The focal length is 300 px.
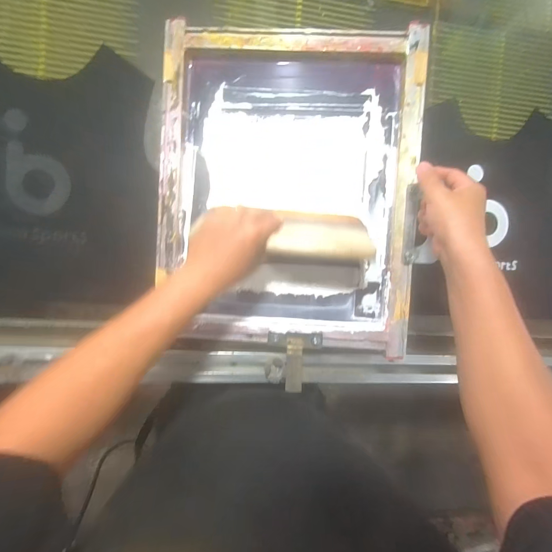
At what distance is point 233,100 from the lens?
48.1 centimetres

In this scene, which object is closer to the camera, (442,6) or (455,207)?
(455,207)

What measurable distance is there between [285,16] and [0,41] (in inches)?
17.88

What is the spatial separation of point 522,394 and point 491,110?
0.541 metres

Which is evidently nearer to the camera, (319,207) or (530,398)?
(530,398)

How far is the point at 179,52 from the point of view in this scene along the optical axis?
45.8 centimetres

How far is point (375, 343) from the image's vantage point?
0.462 m

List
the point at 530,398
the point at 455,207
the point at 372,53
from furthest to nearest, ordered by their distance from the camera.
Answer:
the point at 372,53 → the point at 455,207 → the point at 530,398

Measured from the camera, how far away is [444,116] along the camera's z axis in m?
0.560

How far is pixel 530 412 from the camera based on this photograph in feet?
0.921

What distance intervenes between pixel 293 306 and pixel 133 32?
511 millimetres

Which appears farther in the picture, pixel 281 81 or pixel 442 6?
pixel 442 6

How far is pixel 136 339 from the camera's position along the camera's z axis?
0.294m

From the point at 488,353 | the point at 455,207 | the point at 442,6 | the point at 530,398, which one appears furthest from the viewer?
the point at 442,6

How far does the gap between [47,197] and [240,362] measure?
1.335 feet

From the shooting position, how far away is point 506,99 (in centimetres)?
56.6

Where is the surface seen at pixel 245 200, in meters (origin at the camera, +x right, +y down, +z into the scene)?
(-0.050, -0.124, 0.488)

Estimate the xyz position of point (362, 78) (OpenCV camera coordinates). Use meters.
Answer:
(0.137, -0.314, 0.468)

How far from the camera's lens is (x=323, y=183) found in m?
0.484

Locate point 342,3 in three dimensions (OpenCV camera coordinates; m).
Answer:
(0.117, -0.480, 0.521)

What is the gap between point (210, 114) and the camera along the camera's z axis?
0.481 metres

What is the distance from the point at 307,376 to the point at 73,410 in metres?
0.346

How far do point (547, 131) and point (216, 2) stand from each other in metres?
0.674
